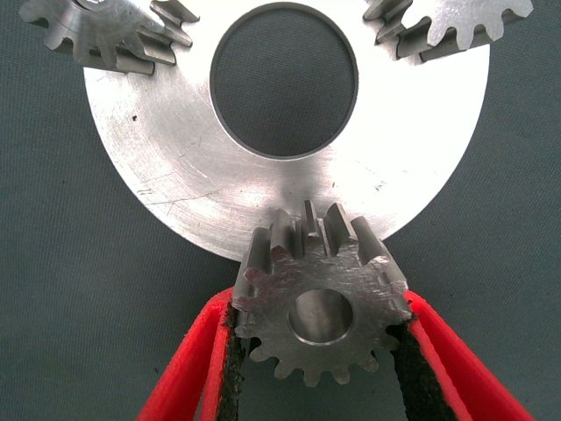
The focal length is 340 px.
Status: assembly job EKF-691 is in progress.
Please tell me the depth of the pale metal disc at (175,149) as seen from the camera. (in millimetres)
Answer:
124 millimetres
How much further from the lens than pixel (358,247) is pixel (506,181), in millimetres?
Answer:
59 millimetres
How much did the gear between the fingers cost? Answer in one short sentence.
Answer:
I can't tell its price from the photo.
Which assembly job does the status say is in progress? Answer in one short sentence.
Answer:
The job in progress is EKF-691.
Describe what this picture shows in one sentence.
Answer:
A gripper with red and black fingers holds a silver gear in front of a flat metal ring on a dark surface, with two more gears near the top edge.
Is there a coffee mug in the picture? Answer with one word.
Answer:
No
